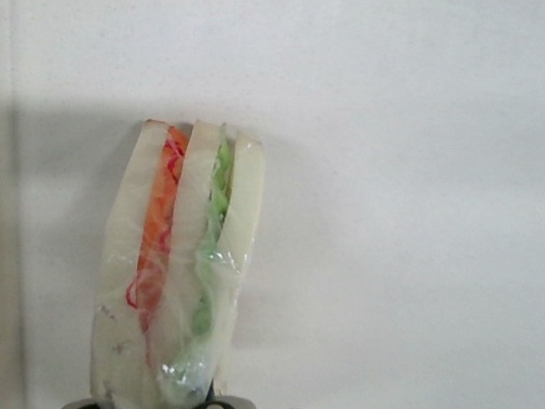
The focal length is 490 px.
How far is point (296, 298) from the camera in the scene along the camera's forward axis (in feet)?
0.801

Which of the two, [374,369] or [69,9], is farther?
[374,369]

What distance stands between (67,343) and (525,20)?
10.29 inches

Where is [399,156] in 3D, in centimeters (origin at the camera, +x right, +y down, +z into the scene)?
(5.9, -2.3, 23.1)

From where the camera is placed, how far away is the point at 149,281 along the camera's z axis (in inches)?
5.15

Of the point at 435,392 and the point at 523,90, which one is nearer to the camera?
the point at 523,90

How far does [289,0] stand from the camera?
20.5 centimetres

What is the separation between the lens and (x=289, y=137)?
22.1cm

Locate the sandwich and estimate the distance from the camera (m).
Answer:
(180, 259), 0.136 m

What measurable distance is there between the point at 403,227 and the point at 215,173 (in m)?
0.117

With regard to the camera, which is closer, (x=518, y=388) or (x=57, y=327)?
(x=57, y=327)

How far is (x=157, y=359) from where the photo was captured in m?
0.116

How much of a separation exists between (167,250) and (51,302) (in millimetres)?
122

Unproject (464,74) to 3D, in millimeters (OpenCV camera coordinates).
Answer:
(86, -59, 224)

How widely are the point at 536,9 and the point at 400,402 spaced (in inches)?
8.07

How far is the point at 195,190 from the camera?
0.154m

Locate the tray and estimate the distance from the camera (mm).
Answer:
(427, 135), 230 mm

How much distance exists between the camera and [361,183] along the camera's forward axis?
0.761 feet

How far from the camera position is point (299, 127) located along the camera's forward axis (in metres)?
0.220
